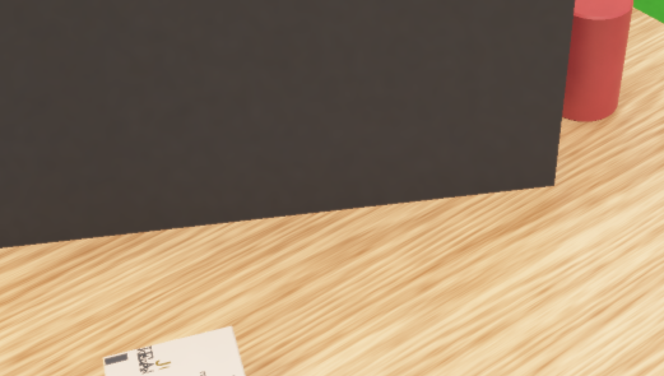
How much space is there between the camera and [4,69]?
1.837ft

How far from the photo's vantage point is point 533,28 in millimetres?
577

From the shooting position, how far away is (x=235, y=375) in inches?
20.65

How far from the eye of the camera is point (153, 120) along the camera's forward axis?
1.940ft

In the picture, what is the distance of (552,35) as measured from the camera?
1.906ft

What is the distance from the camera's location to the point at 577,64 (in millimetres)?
674

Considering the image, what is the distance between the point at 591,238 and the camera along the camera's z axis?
61.9 centimetres

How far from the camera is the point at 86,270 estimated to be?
0.623m

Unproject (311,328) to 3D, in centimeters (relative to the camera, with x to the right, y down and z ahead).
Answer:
(-1.1, 7.7, 57.9)

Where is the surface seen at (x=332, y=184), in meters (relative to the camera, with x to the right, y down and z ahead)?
(0.000, -0.002, 0.636)

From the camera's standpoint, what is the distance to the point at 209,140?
60.5 cm
